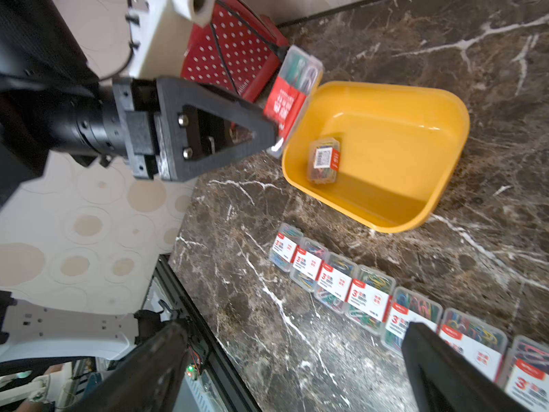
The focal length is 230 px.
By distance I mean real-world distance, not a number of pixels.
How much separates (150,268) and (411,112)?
33.66 inches

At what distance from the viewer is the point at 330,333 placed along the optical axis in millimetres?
342

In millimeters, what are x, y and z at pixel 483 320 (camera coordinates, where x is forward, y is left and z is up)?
(225, -222, -113)

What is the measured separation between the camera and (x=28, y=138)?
201 millimetres

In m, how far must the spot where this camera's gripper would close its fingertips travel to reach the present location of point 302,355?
0.327

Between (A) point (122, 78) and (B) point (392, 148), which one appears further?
(B) point (392, 148)

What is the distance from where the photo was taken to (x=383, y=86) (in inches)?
11.35

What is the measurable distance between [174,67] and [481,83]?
350 millimetres

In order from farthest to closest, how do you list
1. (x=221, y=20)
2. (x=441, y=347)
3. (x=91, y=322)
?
(x=221, y=20) → (x=91, y=322) → (x=441, y=347)

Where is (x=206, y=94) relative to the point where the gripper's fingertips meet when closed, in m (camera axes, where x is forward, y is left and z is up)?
(0.063, 0.054, 0.119)

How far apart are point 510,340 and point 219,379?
0.496m

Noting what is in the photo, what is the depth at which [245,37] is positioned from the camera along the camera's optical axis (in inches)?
19.35

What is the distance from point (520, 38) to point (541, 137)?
0.399 feet

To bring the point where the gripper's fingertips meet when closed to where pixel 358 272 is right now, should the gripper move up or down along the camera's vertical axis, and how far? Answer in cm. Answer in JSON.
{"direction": "down", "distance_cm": 3.6}

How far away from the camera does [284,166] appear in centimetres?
39.0

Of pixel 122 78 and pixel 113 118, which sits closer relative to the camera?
pixel 122 78

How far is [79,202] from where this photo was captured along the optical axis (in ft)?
2.144

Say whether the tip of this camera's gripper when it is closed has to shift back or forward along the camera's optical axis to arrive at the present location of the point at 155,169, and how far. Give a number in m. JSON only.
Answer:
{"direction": "forward", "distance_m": 0.084}

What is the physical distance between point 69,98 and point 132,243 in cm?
65.6

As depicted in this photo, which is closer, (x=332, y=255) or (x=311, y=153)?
(x=332, y=255)

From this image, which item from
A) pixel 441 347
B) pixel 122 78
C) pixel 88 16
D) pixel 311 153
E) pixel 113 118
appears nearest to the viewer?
pixel 441 347

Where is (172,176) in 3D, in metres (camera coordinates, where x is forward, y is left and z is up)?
(0.174, 0.073, 0.020)

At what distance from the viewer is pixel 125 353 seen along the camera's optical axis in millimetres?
467

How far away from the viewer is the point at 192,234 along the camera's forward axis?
0.698 meters

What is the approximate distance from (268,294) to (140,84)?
1.238 feet

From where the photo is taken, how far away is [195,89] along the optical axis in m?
0.156

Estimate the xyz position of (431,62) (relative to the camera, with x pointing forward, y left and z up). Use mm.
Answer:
(313, -228, 194)
